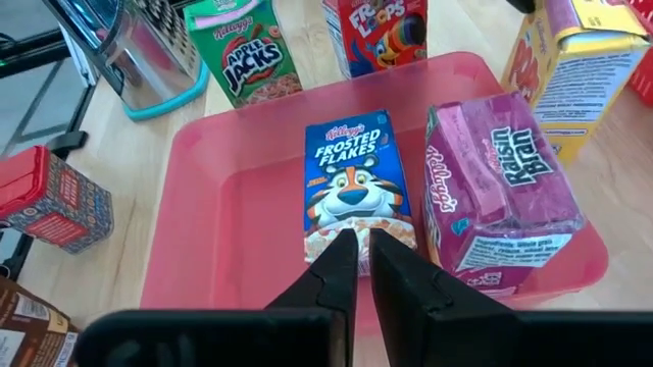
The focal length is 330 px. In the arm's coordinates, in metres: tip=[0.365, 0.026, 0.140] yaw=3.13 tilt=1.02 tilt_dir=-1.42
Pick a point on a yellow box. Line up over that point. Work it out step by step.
Yellow box: pixel (582, 45)
Where the gripper would land: (396, 336)
Error right in the picture ≈ 0.111 m
Error up in the picture ≈ 0.097 m
Picture right, in the arm's axes = (cos(yaw), sin(yaw)) = (cos(3.13), sin(3.13)) = (-1.000, 0.012)
Picture up, in the arm's axes = (-sin(yaw), cos(yaw)) = (-0.012, -1.000)
Move = error right · picture right + error up · picture up = 0.111 · (-1.000, 0.012) + 0.097 · (-0.012, -1.000) = (-0.112, -0.096) m
Goal = tip + move = (0.365, 0.026) + (-0.112, -0.096) = (0.253, -0.070) m
Distance to move = √((-0.112)² + (-0.096)²) = 0.148 m
Already lined up (within 0.02 m)? 0.148 ≥ 0.02, so no
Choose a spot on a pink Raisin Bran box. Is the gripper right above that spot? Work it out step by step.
Pink Raisin Bran box: pixel (504, 217)
Where the gripper would land: (396, 336)
Error right in the picture ≈ 0.052 m
Error up in the picture ≈ 0.014 m
Picture right, in the arm's axes = (cos(yaw), sin(yaw)) = (cos(3.13), sin(3.13)) = (-1.000, 0.012)
Picture up, in the arm's axes = (-sin(yaw), cos(yaw)) = (-0.012, -1.000)
Move = error right · picture right + error up · picture up = 0.052 · (-1.000, 0.012) + 0.014 · (-0.012, -1.000) = (-0.052, -0.013) m
Goal = tip + move = (0.365, 0.026) + (-0.052, -0.013) = (0.313, 0.013) m
Distance to move = √((-0.052)² + (-0.013)²) = 0.054 m
Lined up (within 0.02 m)? 0.054 ≥ 0.02, so no
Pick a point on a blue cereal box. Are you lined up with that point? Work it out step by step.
Blue cereal box: pixel (357, 197)
Where the gripper would land: (396, 336)
Error right in the picture ≈ -0.013 m
Error up in the picture ≈ 0.080 m
Picture right, in the arm's axes = (cos(yaw), sin(yaw)) = (cos(3.13), sin(3.13)) = (-1.000, 0.012)
Picture up, in the arm's axes = (-sin(yaw), cos(yaw)) = (-0.012, -1.000)
Move = error right · picture right + error up · picture up = -0.013 · (-1.000, 0.012) + 0.080 · (-0.012, -1.000) = (0.012, -0.080) m
Goal = tip + move = (0.365, 0.026) + (0.012, -0.080) = (0.377, -0.054) m
Distance to move = √(0.012² + (-0.080)²) = 0.081 m
Lined up (within 0.02 m)? 0.081 ≥ 0.02, so no
